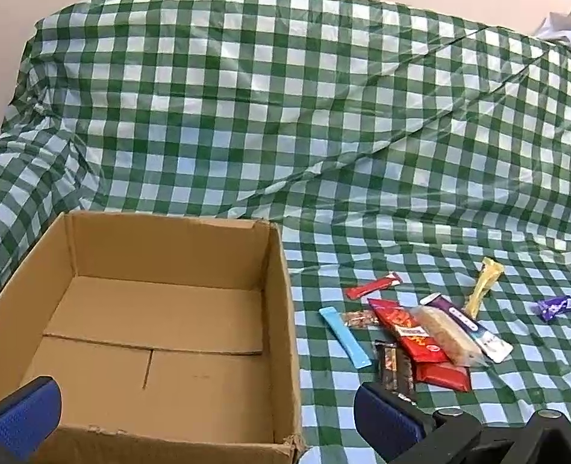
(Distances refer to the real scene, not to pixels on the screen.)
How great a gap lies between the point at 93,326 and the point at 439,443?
1.717 ft

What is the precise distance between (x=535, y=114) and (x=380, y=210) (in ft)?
1.353

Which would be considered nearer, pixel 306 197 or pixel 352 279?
pixel 352 279

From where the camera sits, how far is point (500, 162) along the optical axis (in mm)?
834

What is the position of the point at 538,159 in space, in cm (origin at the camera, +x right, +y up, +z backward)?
(53.7, 15.9, -83.3)

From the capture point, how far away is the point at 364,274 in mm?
680

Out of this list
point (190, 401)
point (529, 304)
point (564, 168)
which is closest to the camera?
point (190, 401)

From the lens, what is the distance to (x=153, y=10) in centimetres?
73.2

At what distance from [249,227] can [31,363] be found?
1.013 ft

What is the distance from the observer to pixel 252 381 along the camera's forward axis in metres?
0.465

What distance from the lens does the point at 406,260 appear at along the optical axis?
0.717 meters

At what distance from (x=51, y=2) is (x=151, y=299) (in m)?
0.754

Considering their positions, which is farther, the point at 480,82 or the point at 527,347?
the point at 480,82

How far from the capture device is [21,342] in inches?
17.06

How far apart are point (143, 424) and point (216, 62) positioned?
0.622 m

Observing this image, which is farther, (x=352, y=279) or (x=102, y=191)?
(x=102, y=191)

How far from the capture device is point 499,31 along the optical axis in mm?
778

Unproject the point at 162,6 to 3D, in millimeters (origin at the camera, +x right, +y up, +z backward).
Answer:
(-206, 418, -732)

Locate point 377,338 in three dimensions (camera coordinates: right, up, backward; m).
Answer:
(0.121, -0.134, -0.565)

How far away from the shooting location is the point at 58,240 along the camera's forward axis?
1.758 ft

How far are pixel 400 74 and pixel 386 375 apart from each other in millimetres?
552

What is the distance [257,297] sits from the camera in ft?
1.924

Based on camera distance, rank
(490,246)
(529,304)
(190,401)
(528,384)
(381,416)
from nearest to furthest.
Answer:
(381,416) → (190,401) → (528,384) → (529,304) → (490,246)
